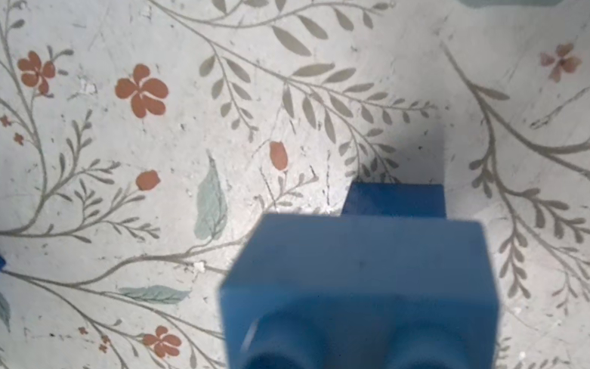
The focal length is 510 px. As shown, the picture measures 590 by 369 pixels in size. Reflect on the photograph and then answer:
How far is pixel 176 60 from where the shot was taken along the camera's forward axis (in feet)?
0.569

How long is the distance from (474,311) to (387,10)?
0.384ft

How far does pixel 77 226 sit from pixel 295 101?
97mm

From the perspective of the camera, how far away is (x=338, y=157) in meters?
0.171

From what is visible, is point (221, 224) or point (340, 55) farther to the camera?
point (221, 224)

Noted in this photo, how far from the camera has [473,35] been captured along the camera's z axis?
0.486 feet

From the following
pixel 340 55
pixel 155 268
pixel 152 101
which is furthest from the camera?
pixel 155 268

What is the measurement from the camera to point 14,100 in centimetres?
19.2

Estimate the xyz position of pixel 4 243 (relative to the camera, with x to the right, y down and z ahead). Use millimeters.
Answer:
(-110, 23, 216)

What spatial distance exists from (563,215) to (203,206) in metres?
0.125

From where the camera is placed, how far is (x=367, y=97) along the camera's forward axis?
16.2cm

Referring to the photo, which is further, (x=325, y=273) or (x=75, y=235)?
(x=75, y=235)

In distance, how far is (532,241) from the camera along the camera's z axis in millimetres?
164

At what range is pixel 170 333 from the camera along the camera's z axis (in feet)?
0.700

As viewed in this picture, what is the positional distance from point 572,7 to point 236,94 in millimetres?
105

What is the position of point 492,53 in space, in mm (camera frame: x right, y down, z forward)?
(59, -37, 148)

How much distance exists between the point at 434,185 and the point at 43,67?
13.3 cm

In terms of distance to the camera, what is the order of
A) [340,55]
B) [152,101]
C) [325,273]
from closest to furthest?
[325,273]
[340,55]
[152,101]

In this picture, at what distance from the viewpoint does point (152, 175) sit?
0.190m

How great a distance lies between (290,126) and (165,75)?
4.2 centimetres

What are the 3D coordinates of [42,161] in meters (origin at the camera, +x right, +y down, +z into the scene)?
(-0.088, -0.007, 0.199)

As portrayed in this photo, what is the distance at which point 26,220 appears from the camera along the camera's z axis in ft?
0.688
